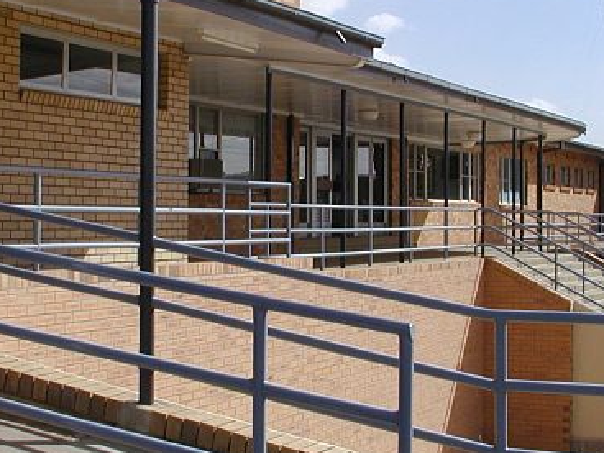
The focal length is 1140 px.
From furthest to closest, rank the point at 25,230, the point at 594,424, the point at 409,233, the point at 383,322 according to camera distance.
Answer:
the point at 409,233
the point at 594,424
the point at 25,230
the point at 383,322

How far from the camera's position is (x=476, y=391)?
16.9 m

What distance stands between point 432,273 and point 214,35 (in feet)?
17.2

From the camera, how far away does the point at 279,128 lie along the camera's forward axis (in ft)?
75.3

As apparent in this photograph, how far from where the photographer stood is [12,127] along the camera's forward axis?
11.9 meters

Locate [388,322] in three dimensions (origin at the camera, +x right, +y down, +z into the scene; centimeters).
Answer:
(35, 39, 466)

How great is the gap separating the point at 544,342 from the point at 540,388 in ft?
36.3

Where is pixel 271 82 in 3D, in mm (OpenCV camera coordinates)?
(-430, -2033, 16013)

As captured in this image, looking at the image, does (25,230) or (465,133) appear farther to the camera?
(465,133)

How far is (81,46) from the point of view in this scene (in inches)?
513

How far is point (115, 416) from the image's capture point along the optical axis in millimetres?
6374

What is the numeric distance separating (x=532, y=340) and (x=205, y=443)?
36.8ft

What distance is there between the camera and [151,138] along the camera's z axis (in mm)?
6788

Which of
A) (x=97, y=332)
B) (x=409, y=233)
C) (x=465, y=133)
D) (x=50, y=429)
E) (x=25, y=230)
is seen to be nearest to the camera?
(x=50, y=429)

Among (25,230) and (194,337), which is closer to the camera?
(194,337)

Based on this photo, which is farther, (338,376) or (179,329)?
(338,376)

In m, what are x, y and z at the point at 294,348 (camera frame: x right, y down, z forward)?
(-0.07, 1.23, 11.58)

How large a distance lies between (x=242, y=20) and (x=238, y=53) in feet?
6.80

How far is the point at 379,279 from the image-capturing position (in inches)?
593

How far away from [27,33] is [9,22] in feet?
1.50

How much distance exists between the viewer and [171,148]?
14.4 metres

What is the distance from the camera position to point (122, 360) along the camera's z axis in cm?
521

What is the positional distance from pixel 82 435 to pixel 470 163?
2814cm
